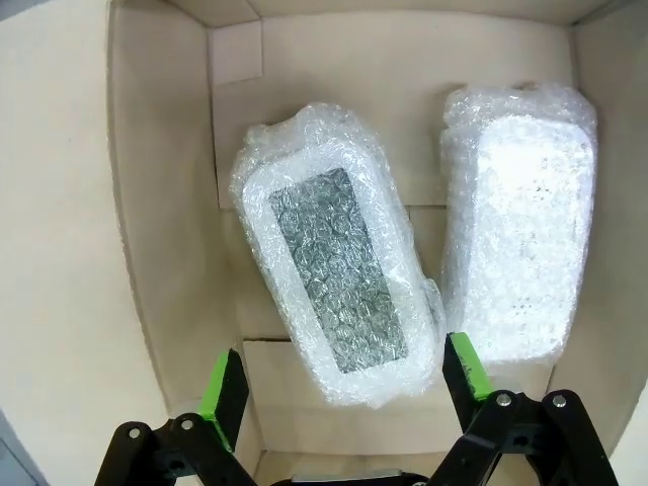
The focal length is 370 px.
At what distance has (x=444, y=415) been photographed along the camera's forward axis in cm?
26.3

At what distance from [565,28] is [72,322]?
33.5 centimetres

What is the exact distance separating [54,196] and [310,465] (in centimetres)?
28.4

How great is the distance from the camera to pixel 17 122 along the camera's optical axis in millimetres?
115

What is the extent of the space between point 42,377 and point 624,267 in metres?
0.330

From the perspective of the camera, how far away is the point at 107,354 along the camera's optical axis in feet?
0.495

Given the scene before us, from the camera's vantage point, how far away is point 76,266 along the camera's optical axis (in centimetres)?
13.8

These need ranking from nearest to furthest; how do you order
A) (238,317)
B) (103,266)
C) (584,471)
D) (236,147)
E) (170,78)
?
(584,471) < (103,266) < (170,78) < (236,147) < (238,317)

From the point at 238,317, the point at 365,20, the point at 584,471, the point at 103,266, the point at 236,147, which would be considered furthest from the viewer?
the point at 238,317

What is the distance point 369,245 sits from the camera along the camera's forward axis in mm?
175

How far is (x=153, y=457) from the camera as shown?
3.30 inches

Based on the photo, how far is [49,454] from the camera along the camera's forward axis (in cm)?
15.9

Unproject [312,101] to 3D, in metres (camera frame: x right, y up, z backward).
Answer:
(-0.007, 0.089, -0.213)

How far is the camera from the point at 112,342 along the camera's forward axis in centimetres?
15.0

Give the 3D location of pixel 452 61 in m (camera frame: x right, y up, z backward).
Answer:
(0.078, 0.113, -0.195)

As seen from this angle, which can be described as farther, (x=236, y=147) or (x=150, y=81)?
(x=236, y=147)

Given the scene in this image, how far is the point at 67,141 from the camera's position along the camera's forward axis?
0.123 meters

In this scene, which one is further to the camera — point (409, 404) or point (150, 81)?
point (409, 404)

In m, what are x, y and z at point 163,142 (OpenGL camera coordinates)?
(-0.080, 0.052, -0.167)

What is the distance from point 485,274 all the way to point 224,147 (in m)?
0.176

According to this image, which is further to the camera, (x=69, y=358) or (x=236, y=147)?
(x=236, y=147)

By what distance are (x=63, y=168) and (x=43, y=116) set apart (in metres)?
0.026
